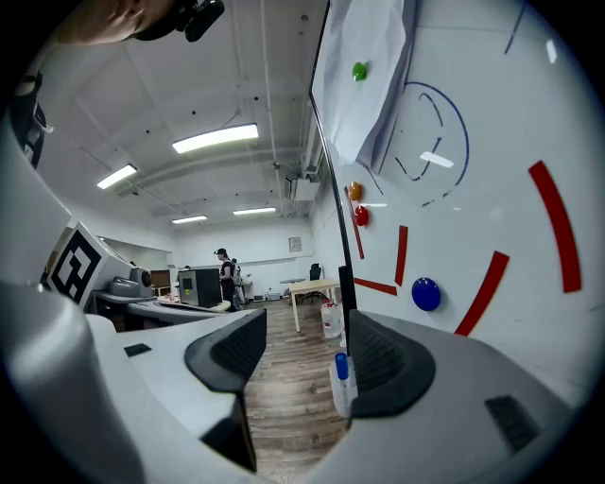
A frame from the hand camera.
the point at <388, 295> distance from viewpoint - 153 mm
the marker at <341, 364> distance from viewpoint - 153 mm
the point at <170, 247> distance from viewpoint - 4490 mm
the point at <355, 292> distance from viewpoint - 241 mm
the point at <243, 205> distance from viewpoint - 4089 mm
the point at <313, 267> distance from viewpoint - 4428 mm
the point at <419, 295> z-depth - 98 mm
